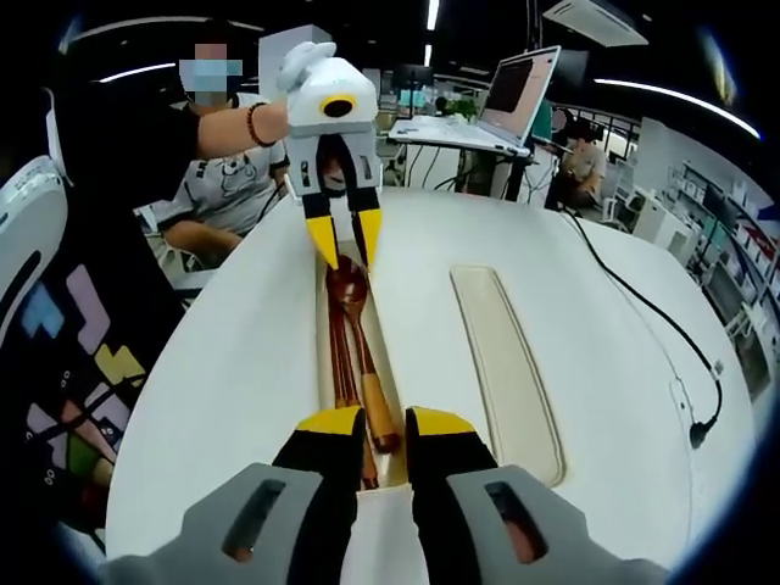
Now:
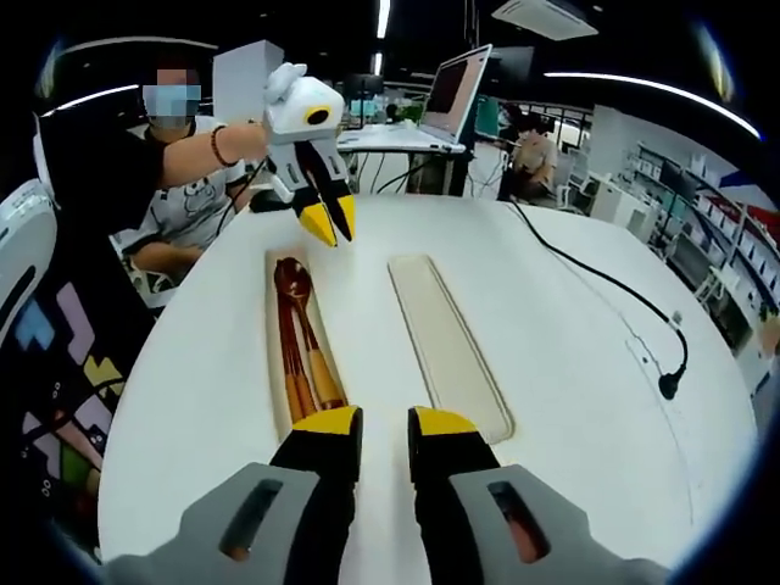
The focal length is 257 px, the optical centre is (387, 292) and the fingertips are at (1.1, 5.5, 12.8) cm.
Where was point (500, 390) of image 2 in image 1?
[556, 425]
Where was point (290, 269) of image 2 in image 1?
[344, 270]
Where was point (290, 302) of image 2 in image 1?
[343, 311]
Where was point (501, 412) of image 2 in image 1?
[555, 452]
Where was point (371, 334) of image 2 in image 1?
[433, 354]
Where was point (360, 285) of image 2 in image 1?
[420, 292]
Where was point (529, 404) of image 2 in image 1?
[581, 439]
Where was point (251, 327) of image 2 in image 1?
[291, 330]
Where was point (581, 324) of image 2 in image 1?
[632, 359]
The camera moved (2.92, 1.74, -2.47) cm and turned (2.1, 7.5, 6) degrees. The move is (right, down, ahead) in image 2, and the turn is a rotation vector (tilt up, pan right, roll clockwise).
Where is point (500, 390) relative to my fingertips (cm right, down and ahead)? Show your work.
In image 1: (556, 425)
Lens distortion: too large to triangulate
Estimated depth ≈ 17.9 cm
Right of the camera ≈ 9.0 cm
Down from the camera ≈ 7.8 cm
Offset = (right, down, depth) - fingertips = (9.0, 7.8, 17.9) - (1.1, 5.5, 12.8) = (7.9, 2.3, 5.1) cm
Would the fingertips close on that exact spot? no
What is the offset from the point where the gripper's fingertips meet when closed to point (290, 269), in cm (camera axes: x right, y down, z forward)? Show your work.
In image 1: (344, 270)
Lens distortion: too large to triangulate
Estimated depth ≈ 26.1 cm
Right of the camera ≈ -10.3 cm
Down from the camera ≈ -2.4 cm
Offset = (right, down, depth) - fingertips = (-10.3, -2.4, 26.1) - (1.1, 5.5, 12.8) = (-11.4, -7.9, 13.3) cm
Would the fingertips close on that exact spot? no
